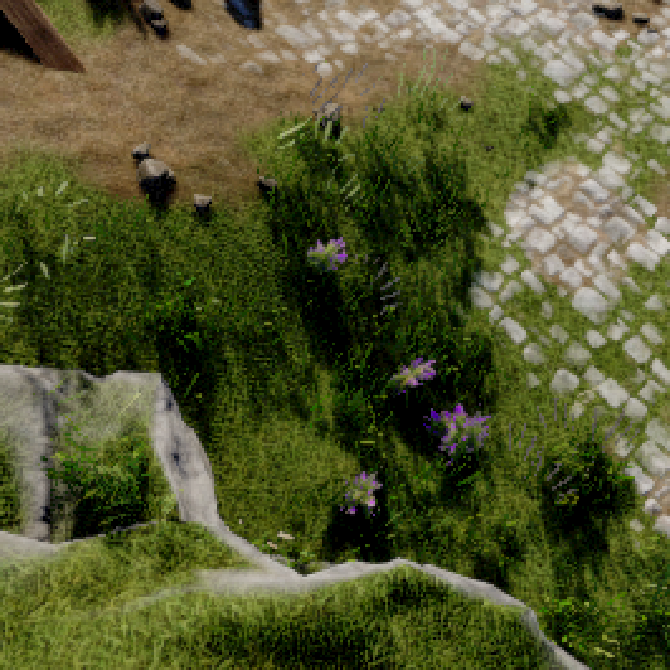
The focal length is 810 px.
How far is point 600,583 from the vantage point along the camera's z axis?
27.5ft

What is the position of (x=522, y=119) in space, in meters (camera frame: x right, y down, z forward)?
(2.71, -3.10, 11.07)

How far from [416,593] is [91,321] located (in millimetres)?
4100

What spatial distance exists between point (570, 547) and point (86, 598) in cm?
488

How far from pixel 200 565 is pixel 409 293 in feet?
14.3

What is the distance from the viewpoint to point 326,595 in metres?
6.39

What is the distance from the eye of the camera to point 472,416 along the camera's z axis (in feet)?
30.1

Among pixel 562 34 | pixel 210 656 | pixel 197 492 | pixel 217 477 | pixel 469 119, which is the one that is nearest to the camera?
pixel 210 656

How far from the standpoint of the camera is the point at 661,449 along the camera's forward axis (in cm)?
895

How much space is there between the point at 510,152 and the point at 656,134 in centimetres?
221

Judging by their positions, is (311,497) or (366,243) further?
(366,243)

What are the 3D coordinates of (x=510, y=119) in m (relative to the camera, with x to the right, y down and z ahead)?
(2.53, -3.09, 11.05)

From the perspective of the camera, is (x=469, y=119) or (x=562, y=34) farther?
(x=562, y=34)

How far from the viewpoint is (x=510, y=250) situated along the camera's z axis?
10006 millimetres

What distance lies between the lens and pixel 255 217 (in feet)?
30.6

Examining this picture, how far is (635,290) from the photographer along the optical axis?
9.85 meters

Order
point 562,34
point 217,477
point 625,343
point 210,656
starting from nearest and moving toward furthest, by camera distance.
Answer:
1. point 210,656
2. point 217,477
3. point 625,343
4. point 562,34

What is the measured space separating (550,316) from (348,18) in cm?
553

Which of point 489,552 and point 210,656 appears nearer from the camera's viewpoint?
point 210,656

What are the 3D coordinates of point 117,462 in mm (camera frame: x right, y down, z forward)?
(-1729, 1004, 6924)

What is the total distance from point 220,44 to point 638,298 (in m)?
6.29

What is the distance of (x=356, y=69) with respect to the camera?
11198 mm

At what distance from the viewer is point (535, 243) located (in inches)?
397
